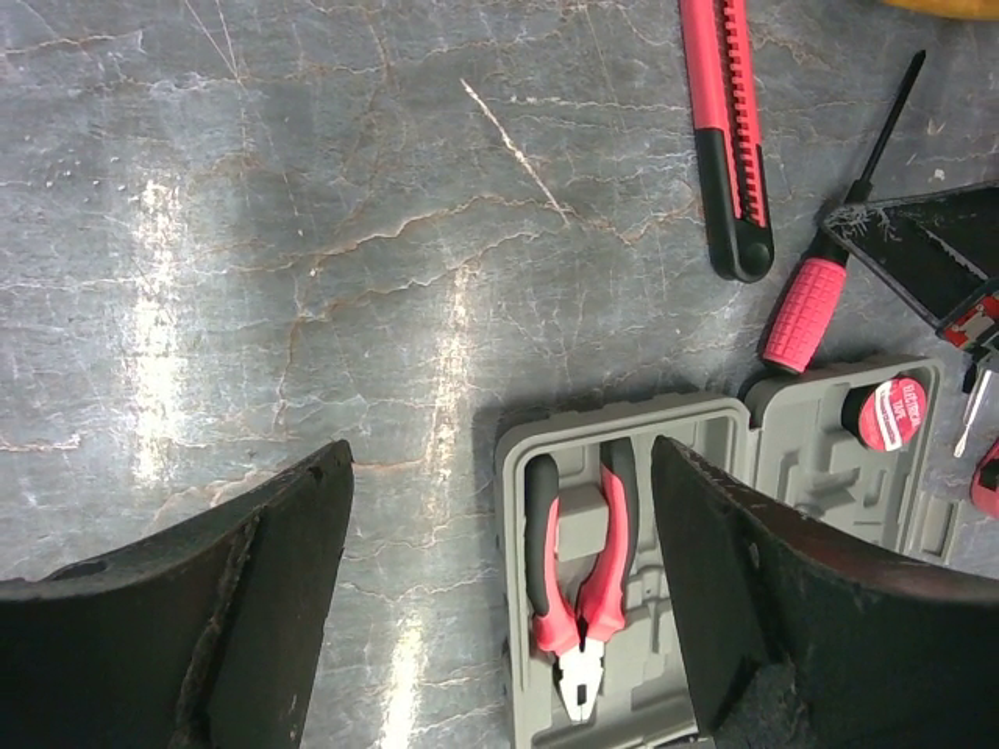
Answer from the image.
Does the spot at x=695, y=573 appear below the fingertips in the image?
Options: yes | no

yes

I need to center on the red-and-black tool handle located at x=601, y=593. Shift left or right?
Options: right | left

right

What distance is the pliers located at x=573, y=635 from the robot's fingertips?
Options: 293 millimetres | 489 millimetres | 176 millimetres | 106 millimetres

176 millimetres

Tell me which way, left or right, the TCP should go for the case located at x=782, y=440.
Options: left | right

right

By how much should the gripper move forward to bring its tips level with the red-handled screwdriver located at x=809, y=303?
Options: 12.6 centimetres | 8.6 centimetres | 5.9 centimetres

12.6 centimetres

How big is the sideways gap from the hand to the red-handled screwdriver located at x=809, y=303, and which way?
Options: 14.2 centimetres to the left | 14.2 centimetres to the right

14.2 centimetres to the right

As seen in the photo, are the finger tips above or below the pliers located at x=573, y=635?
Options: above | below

above

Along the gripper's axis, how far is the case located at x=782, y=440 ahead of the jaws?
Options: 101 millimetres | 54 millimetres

101 millimetres

